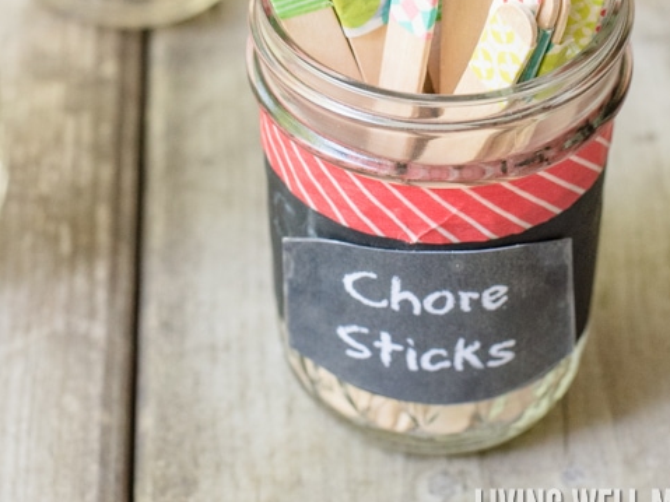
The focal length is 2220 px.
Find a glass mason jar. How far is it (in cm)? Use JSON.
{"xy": [437, 235], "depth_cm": 43.7}
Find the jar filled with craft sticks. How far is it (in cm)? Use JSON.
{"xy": [438, 112], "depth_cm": 41.7}
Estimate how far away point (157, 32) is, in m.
0.592
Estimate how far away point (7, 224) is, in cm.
53.2
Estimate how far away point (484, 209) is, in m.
0.433
